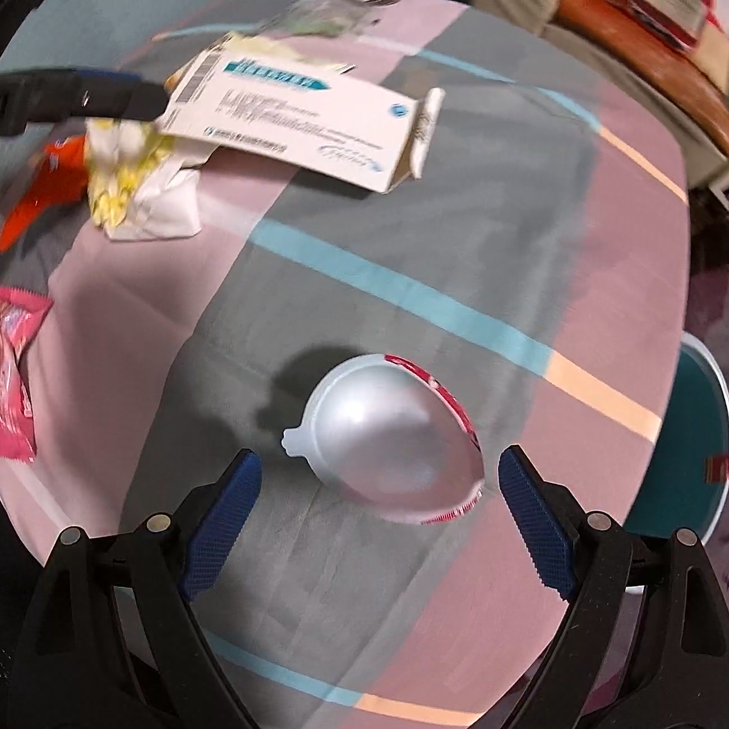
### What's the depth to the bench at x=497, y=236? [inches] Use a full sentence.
The bench at x=497, y=236 sits 6.4 in from the camera.

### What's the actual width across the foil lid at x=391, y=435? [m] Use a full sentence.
The foil lid at x=391, y=435 is approximately 0.052 m in width.

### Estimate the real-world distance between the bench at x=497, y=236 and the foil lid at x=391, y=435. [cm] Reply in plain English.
Straight-line distance, the bench at x=497, y=236 to the foil lid at x=391, y=435: 11.3 cm.

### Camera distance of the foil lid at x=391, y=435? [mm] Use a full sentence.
In camera coordinates, the foil lid at x=391, y=435 has a depth of 132 mm.

